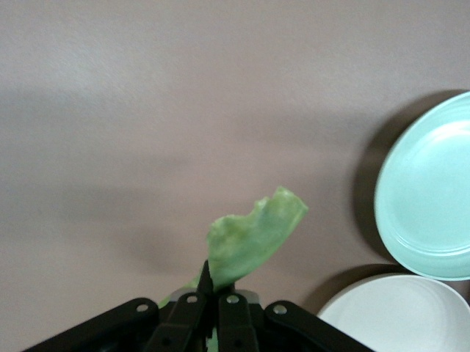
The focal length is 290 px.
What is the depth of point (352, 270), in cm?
32.3
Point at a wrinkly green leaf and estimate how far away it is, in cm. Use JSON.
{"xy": [253, 235], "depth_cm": 13.5}
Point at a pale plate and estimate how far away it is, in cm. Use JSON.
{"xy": [400, 317], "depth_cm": 33.5}
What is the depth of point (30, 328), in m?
0.324
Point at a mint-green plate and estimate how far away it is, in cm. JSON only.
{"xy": [429, 191], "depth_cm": 29.2}
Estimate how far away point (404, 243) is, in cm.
29.8
